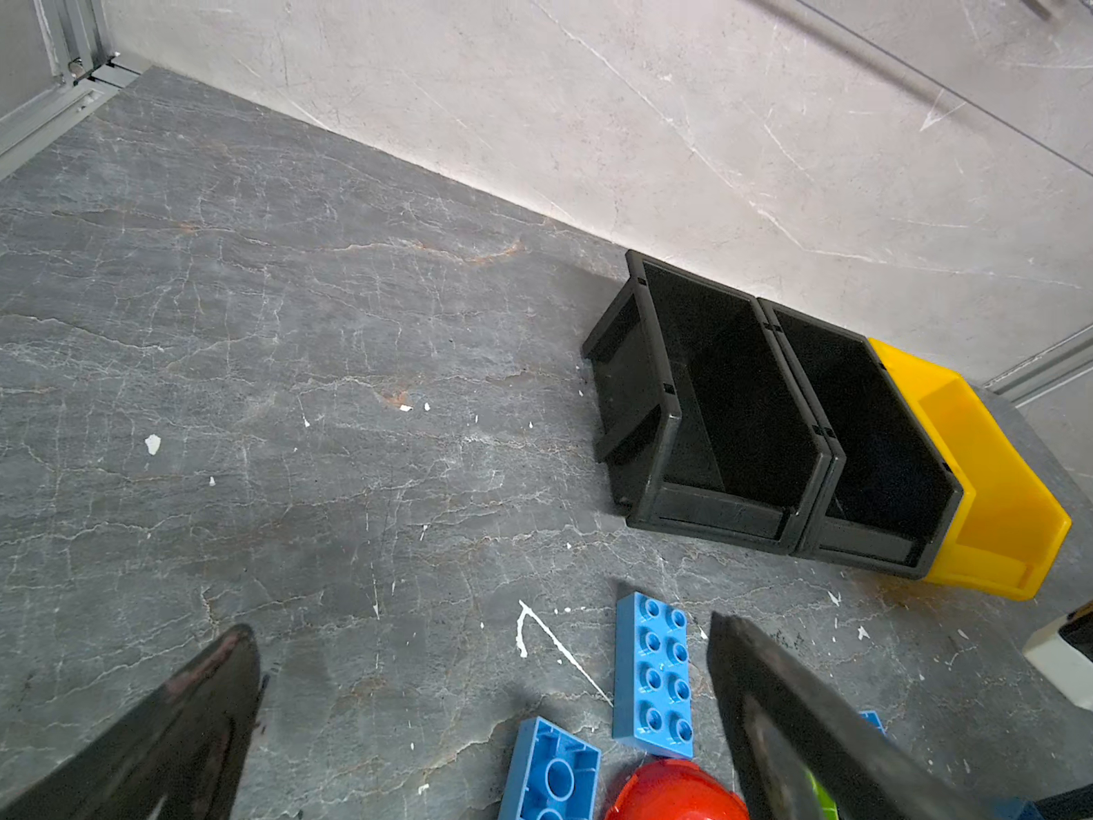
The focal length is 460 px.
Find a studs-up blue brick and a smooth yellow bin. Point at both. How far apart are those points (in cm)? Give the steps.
Studs-up blue brick: at (651, 717), depth ~ 22.4 cm
Smooth yellow bin: at (1009, 527), depth ~ 37.2 cm
Gap in the image plane ~ 34.3 cm
Depth gap = 37.2 - 22.4 = 14.8 cm
Distance = sqrt(gap in the image plane**2 + depth gap**2) = sqrt(34.3**2 + 14.8**2) = 37.4 cm
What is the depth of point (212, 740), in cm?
8.1
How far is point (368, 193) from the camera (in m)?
0.40
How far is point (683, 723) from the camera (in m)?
0.23
